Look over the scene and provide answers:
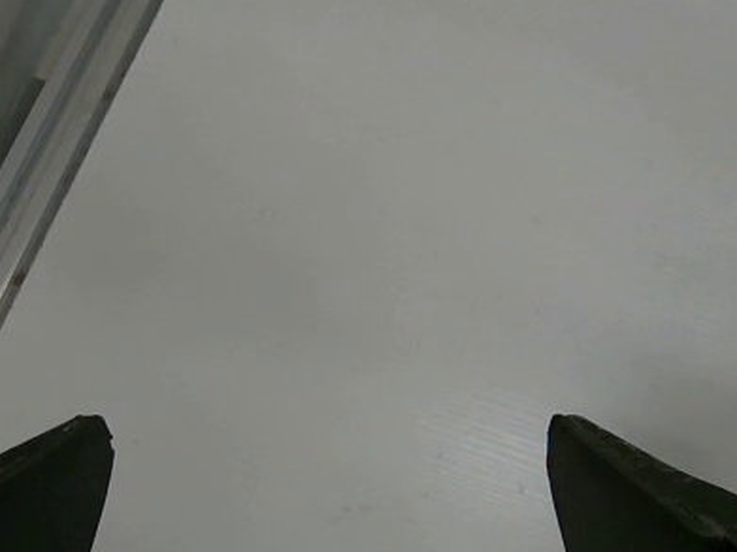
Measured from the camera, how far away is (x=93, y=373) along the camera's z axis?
0.372 meters

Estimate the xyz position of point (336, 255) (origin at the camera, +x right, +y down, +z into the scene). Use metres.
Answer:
(-0.018, -0.011, 0.409)

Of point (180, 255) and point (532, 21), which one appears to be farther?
point (532, 21)

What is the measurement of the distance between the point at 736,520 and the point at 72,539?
0.107 metres

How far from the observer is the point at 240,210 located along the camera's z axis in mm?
413

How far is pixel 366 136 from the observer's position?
0.437 metres

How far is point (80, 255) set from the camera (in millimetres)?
394

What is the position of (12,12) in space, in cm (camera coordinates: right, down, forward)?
(-22.2, -16.3, 46.9)

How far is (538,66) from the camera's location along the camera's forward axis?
1.531 ft

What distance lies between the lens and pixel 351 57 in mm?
455

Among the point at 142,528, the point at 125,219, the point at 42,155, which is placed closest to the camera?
the point at 142,528

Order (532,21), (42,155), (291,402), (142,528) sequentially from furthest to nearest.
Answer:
(532,21) > (42,155) > (291,402) > (142,528)

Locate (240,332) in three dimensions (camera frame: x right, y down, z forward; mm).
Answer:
(-68, 30, 388)

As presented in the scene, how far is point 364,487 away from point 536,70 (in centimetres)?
27.2

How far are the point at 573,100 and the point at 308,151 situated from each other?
0.543 ft

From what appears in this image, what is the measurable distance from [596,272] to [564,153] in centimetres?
7.5

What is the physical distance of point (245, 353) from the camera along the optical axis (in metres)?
0.385

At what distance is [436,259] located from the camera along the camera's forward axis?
41.5cm

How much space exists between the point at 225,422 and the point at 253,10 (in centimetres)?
25.0

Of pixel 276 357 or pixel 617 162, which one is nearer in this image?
pixel 276 357

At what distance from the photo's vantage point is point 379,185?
0.427 m

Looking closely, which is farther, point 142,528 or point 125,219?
point 125,219

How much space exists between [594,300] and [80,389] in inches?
11.09
